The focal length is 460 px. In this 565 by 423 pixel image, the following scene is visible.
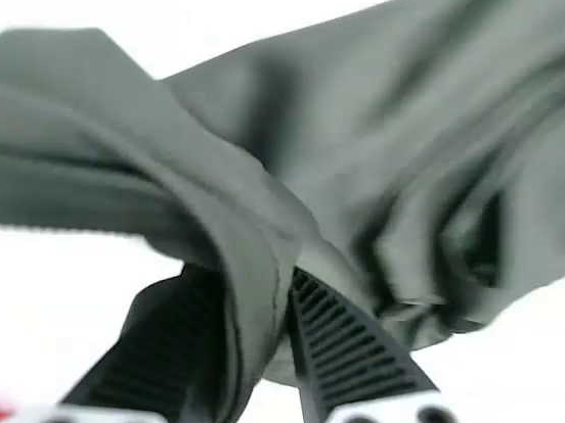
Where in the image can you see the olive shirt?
(408, 156)

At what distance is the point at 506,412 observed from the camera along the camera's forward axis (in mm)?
248

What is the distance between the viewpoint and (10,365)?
0.23 metres

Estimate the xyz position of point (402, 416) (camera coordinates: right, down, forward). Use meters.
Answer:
(0.019, 0.032, 0.074)

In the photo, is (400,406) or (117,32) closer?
(400,406)

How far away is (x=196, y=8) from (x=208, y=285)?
0.09 metres

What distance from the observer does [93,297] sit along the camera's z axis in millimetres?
210

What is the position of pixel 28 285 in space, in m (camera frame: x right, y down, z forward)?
(-0.113, 0.033, 0.207)

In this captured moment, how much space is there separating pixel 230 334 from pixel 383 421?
1.87 inches

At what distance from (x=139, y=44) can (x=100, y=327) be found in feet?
0.44

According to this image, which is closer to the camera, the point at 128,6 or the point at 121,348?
the point at 121,348

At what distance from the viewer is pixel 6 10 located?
0.15m

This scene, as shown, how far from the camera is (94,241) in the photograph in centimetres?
19.4

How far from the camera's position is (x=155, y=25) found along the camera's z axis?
15.1cm

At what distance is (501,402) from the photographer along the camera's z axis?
0.24m

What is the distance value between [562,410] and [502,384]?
0.04 metres

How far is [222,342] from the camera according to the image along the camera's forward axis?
0.354 ft
